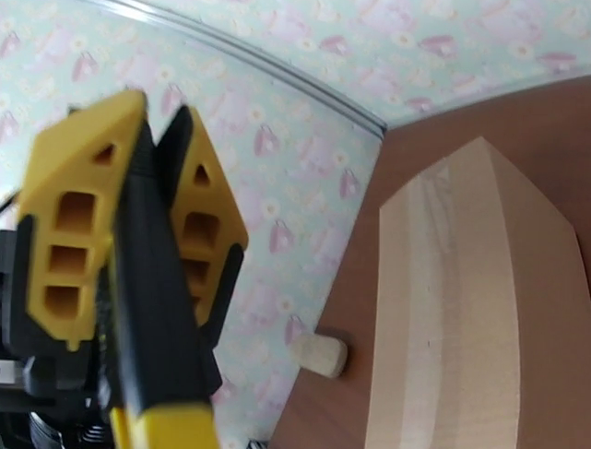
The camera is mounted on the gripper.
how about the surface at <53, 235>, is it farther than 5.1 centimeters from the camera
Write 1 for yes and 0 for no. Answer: 1
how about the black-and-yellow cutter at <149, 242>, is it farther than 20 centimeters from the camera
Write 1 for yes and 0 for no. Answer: 0
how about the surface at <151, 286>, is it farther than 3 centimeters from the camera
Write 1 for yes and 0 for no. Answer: 1
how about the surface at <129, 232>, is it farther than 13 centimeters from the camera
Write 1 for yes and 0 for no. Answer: 0
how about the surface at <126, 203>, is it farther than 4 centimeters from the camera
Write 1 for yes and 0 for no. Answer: 1
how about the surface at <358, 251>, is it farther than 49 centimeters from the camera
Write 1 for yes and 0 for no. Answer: 1
